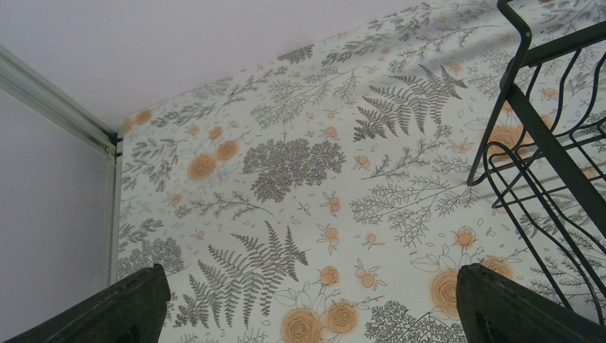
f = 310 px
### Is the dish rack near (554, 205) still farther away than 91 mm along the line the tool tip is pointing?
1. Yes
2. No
1

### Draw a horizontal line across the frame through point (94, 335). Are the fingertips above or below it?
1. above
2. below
1

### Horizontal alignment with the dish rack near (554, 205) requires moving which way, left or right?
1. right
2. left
1

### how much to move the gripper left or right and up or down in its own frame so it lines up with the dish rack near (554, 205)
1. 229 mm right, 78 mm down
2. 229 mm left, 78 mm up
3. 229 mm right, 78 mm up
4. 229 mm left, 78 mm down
1

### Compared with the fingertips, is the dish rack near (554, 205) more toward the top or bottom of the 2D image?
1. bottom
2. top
2

